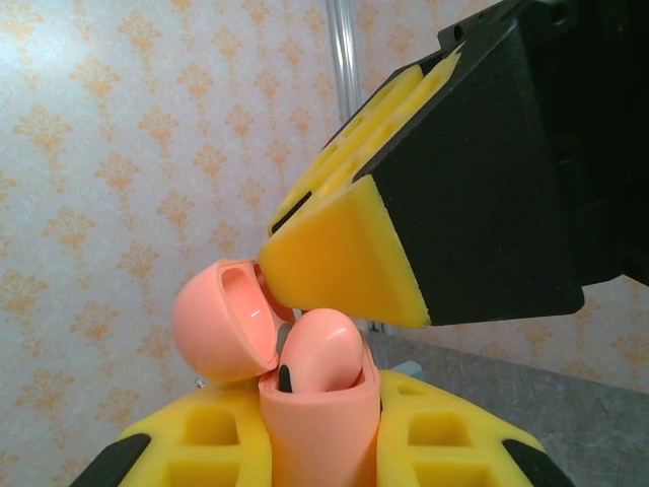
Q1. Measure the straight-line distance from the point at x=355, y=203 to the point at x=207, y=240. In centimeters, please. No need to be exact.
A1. 59 cm or so.

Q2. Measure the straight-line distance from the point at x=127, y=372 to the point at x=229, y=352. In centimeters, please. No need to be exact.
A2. 57 cm or so.

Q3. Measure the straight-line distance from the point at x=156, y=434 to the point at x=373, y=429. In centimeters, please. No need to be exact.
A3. 3 cm or so.

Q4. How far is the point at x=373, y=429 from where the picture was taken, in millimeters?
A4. Depth: 63 mm.

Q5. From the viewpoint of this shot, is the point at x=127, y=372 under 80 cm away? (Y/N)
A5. Y

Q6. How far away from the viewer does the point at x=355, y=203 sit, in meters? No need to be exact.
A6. The camera is 0.08 m from the point at x=355, y=203.

